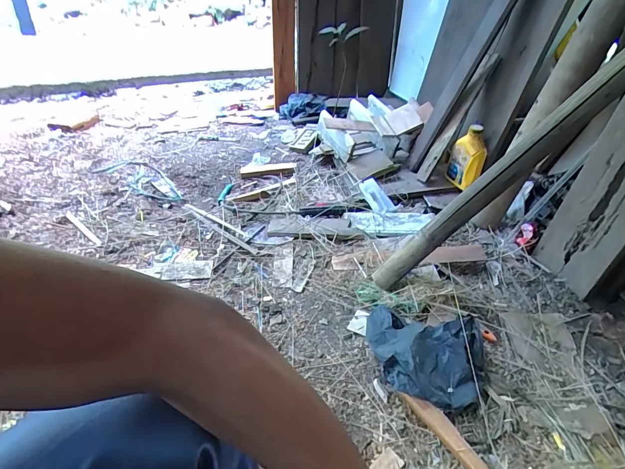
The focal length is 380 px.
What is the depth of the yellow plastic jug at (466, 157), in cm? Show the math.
Endpoints: (480, 124), (458, 188)
Actual size: about 21.7 cm
Size in the image = sqrt((480 - 458)^2 + (188 - 124)^2) = 68 px
Depth = focal length * actual size / size in the image = 380 * 21.7 / 68 = 121.3 cm
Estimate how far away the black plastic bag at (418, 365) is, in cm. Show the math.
Endpoints: (368, 347), (484, 347)
Actual size: about 22.9 cm
Size in the image = 484 - 368 = 116 px
Depth = focal length * actual size / size in the image = 380 * 22.9 / 116 = 75.0 cm
